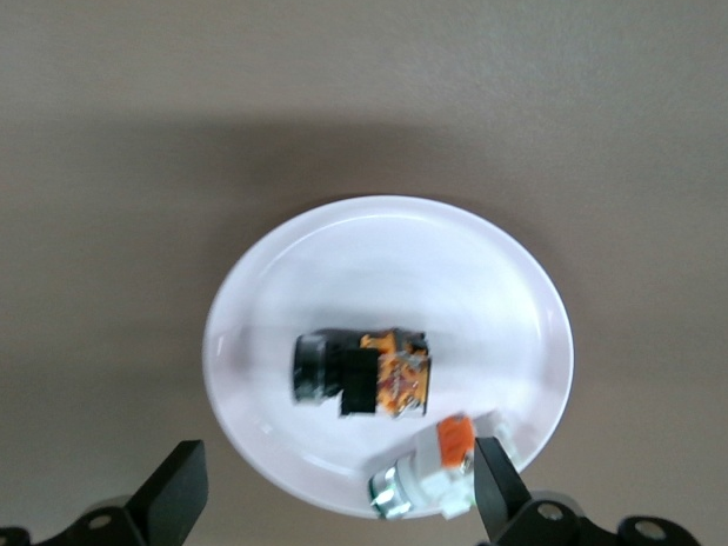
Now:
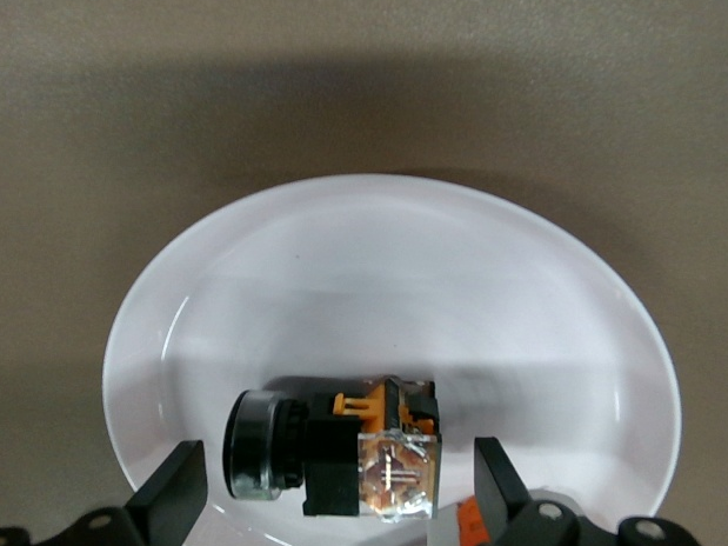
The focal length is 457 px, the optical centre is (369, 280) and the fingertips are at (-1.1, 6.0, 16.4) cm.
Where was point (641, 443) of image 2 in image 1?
[553, 371]
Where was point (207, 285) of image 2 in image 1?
[279, 265]
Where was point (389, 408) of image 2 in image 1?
[397, 343]
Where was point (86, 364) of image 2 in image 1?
[189, 319]
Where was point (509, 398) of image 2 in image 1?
[472, 343]
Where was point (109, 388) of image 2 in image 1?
[213, 330]
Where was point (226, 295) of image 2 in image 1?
[292, 272]
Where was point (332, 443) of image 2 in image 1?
[361, 362]
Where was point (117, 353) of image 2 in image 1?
[217, 309]
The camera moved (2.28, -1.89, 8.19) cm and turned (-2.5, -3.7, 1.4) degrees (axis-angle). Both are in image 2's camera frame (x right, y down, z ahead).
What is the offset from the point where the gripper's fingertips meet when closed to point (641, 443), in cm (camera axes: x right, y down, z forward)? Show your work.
Match in image 1: (553, 371)
Lens distortion: small
Corrected for the turn = (553, 371) rotated by (2.5, 3.7, -1.4) degrees = (589, 348)
Parallax in y = 348 - 443 = -95 px
Pixels from centre = 348 - 280 = 68 px
Depth = (focal length * move down - pixels from centre * move ahead) / parallax = (457 * (-1.89) - 68 * 8.19) / (-95) = (-863.73 - 556.92) / (-95) = -1420.65 / (-95) = 15.0 cm
Right of the camera: about 9.1 cm
Down from the camera: about 5.4 cm
Offset = (right, down, depth) - fingertips = (9.1, 5.4, 15.0) - (-1.1, 6.0, 16.4) = (10.2, -0.6, -1.4) cm
Would closing now pinch that exact spot? no
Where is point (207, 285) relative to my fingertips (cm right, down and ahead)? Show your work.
Match in image 1: (279, 265)
Lens distortion: small
Corrected for the turn = (279, 265) rotated by (2.5, 3.7, -1.4) degrees = (309, 247)
Parallax in x = 309 - 207 = 102 px
Pixels from centre = 309 - 369 = -60 px
Depth = (focal length * move right - pixels from centre * move ahead) / parallax = (457 * 2.28 - (-60) * 8.19) / 102 = (1041.96 - (-491.4)) / 102 = 1533.36 / 102 = 15.0 cm
Right of the camera = (x - centre x) * depth / focal length = (207 - 369) * 15.0 / 457 = -5.3 cm
Down from the camera = (y - centre y) * depth / focal length = (285 - 280) * 15.0 / 457 = 0.2 cm
Offset = (right, down, depth) - fingertips = (-5.3, 0.2, 15.0) - (-1.1, 6.0, 16.4) = (-4.2, -5.8, -1.4) cm
Would closing now pinch that exact spot? no
